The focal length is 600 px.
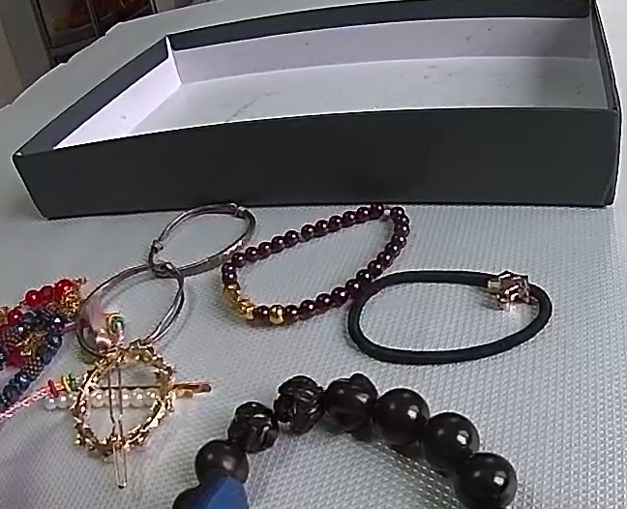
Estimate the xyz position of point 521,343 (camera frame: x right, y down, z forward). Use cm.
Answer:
(6.0, 2.6, 16.4)

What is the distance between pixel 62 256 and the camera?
0.913 feet

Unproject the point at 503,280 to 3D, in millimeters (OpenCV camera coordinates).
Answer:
(60, 8, 181)

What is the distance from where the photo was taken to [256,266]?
0.227 meters

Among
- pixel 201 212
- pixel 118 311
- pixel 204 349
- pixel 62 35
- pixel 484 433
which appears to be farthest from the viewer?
pixel 62 35

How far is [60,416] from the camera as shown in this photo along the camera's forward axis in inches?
7.53

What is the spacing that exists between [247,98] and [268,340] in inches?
8.50

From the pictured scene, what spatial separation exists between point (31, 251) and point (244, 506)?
230 millimetres

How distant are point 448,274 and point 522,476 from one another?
0.078 meters

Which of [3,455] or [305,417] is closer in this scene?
[305,417]

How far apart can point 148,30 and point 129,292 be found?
1.700 feet

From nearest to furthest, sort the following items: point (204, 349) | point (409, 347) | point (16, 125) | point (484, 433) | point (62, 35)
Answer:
point (484, 433) < point (409, 347) < point (204, 349) < point (16, 125) < point (62, 35)

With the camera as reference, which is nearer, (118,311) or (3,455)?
(3,455)

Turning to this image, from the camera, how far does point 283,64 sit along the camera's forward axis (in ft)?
1.300

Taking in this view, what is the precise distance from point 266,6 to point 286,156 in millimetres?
430

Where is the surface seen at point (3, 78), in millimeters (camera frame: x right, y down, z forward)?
(-1399, -765, 2276)

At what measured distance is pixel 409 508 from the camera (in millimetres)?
133

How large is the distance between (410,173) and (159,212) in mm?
127

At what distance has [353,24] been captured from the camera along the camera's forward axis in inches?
14.36

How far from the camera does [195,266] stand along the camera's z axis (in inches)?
9.22

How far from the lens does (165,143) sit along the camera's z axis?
0.830 ft

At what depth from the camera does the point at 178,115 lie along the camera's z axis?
380mm

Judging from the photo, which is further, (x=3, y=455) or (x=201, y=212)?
(x=201, y=212)
